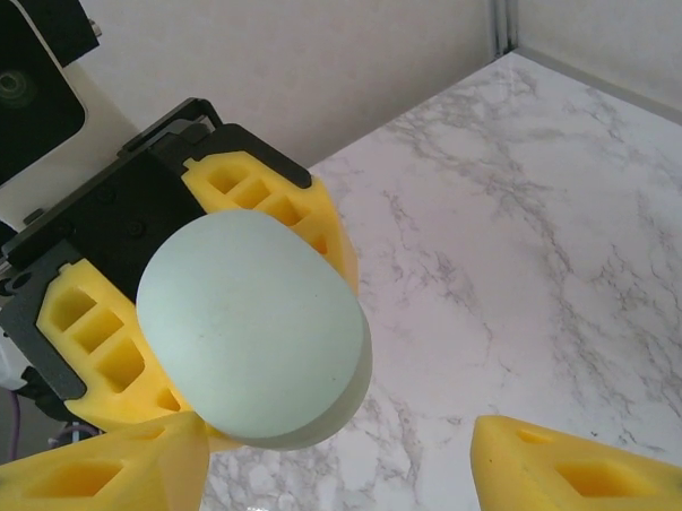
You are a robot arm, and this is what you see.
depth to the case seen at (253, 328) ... 8.5 centimeters
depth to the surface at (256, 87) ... 67.7 centimeters
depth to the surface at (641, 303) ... 42.1 centimeters
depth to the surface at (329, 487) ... 40.6 centimeters
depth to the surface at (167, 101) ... 63.4 centimeters
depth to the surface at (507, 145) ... 61.6 centimeters
